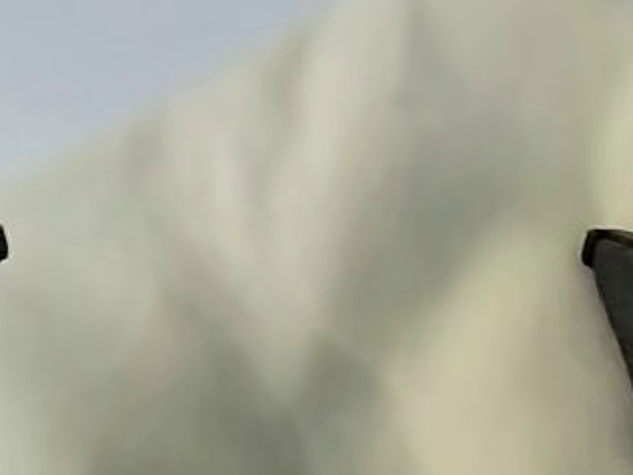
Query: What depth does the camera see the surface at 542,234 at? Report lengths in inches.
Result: 4 inches
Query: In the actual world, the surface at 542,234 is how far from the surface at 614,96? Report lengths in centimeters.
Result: 3 centimeters
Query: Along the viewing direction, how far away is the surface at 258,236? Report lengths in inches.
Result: 5 inches
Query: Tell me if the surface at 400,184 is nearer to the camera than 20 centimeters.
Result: Yes
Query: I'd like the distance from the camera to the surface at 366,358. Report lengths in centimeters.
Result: 10 centimeters
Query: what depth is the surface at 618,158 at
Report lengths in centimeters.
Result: 11 centimeters
